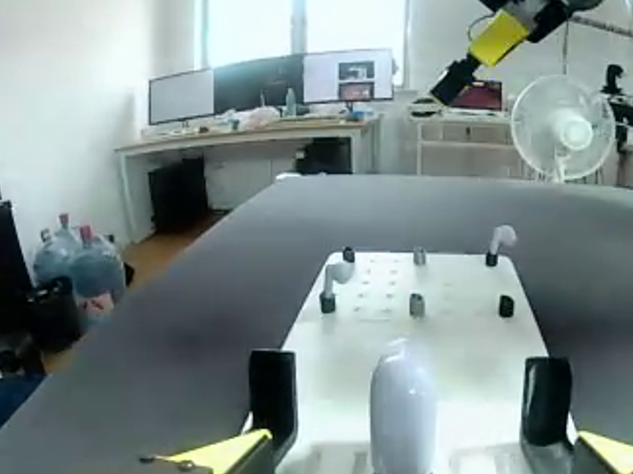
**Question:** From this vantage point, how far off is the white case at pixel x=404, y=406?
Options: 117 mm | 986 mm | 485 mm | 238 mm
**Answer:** 117 mm

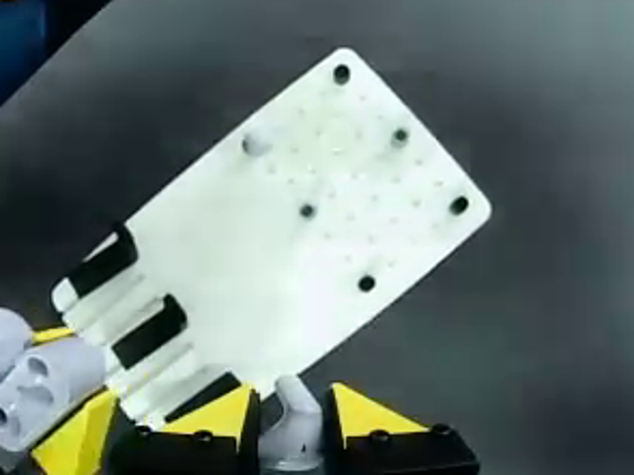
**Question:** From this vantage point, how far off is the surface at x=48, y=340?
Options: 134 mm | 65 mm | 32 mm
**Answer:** 134 mm

